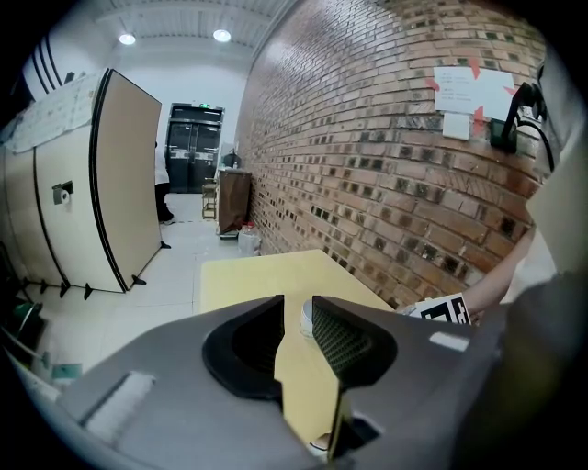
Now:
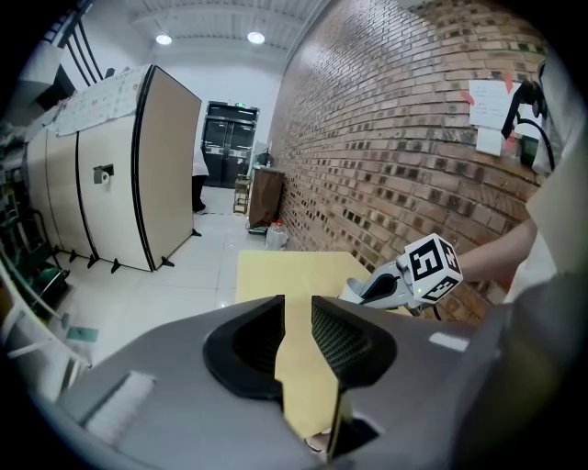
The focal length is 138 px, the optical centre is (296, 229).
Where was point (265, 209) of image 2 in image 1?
[234, 213]
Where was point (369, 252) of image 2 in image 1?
[340, 248]
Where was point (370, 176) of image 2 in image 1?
[335, 170]
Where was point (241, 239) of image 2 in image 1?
[212, 246]
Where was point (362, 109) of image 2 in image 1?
[324, 103]
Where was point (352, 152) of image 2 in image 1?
[315, 147]
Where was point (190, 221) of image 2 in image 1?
[158, 233]
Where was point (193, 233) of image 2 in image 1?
[162, 246]
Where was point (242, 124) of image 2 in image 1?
[207, 125]
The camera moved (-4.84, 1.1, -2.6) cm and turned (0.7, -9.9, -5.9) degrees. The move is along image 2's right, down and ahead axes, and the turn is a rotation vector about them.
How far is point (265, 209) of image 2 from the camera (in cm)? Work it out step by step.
Same point in image 1: (234, 213)
Lens distortion: small
Without the rotation = (234, 213) rotated by (-0.7, 9.9, 5.9) degrees = (263, 211)
Disparity in x = 263 - 265 = -2 px, too small to triangulate
Estimated depth: about 195.5 cm
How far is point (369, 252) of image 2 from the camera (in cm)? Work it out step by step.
Same point in image 1: (340, 248)
Lens distortion: small
Without the rotation = (340, 248) rotated by (-0.7, 9.9, 5.9) degrees = (366, 257)
Disparity in y = 257 - 252 = 5 px, too small to triangulate
Estimated depth: about 65.8 cm
